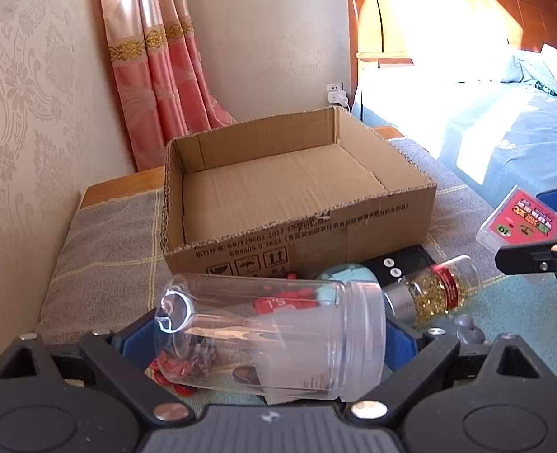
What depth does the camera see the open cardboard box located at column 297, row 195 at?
397 mm
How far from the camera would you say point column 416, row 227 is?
315 mm
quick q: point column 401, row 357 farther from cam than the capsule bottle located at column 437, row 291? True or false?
False
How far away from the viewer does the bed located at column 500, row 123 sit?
850 mm
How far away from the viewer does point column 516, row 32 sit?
1298 mm
